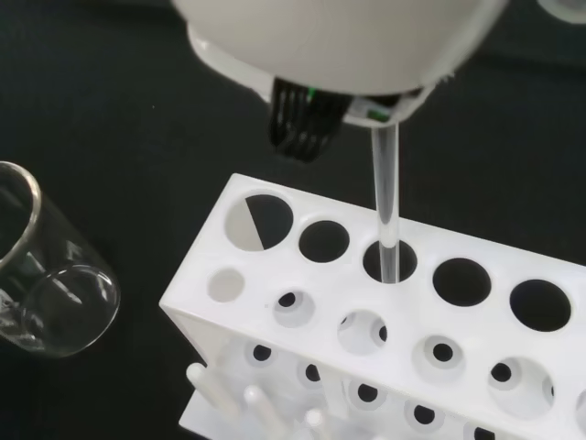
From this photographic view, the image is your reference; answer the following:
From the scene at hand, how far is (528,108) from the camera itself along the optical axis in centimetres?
37.3

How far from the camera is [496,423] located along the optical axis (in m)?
0.19

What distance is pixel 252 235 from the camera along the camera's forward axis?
0.992 feet

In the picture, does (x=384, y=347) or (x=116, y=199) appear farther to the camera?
(x=116, y=199)

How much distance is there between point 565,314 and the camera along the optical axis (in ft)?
0.98

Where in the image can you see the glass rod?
(385, 205)

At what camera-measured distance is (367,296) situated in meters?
0.22

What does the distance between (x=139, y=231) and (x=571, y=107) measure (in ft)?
0.96

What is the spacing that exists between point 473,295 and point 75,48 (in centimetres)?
37.1

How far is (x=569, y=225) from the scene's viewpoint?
325 mm

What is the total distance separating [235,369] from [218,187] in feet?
0.42

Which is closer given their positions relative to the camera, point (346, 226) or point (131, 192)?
point (346, 226)

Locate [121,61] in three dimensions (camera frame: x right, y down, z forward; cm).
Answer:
(-14.0, -12.8, 45.1)

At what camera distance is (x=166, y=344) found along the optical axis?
31.9 centimetres

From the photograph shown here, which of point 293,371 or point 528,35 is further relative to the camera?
point 528,35

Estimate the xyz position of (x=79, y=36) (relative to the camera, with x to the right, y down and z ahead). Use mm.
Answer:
(-182, -156, 475)

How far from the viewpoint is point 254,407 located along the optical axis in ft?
0.75

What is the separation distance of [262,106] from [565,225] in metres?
0.21
